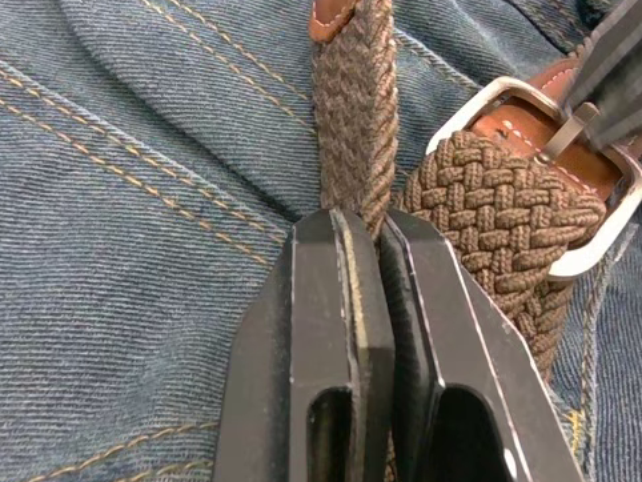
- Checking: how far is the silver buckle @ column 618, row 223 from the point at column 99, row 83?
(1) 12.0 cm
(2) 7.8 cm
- 1
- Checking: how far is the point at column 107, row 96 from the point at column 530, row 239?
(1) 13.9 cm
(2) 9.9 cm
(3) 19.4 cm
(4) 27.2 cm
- 2
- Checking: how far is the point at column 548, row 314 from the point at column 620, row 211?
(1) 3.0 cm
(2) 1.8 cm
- 1
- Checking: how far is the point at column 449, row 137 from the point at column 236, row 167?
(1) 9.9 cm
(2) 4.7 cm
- 2
